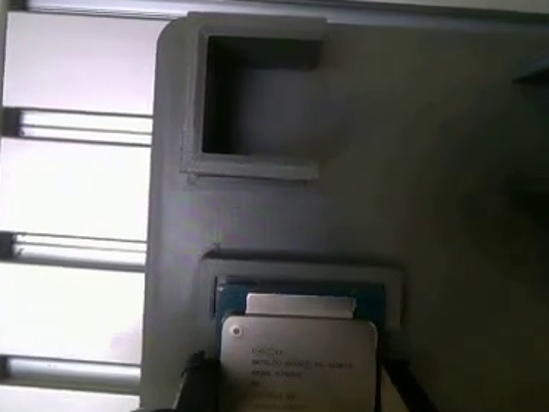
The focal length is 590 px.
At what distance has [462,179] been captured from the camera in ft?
0.578

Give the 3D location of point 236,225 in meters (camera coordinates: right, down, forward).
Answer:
(-0.011, 0.006, 0.175)

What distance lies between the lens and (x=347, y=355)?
0.517 ft

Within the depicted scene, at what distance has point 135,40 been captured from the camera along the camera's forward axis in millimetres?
179

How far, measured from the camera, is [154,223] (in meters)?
0.175

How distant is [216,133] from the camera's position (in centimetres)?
16.0

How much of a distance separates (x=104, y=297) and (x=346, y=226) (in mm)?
79

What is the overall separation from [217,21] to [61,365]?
0.120 metres

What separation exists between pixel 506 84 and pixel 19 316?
167mm

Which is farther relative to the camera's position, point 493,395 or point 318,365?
point 493,395

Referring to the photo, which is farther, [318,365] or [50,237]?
[50,237]

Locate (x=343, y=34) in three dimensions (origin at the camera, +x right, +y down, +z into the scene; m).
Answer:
(0.020, -0.051, 0.175)

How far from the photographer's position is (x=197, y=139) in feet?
0.450

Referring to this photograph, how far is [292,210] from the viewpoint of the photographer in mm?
176

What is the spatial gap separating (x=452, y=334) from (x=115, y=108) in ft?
0.408

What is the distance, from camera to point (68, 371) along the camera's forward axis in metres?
0.185

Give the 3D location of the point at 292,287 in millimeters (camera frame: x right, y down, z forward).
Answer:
(5, 23, 165)

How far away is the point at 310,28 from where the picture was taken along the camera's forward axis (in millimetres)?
138

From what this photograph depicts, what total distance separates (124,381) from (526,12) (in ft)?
0.561

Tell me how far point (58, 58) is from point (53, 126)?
0.021 meters
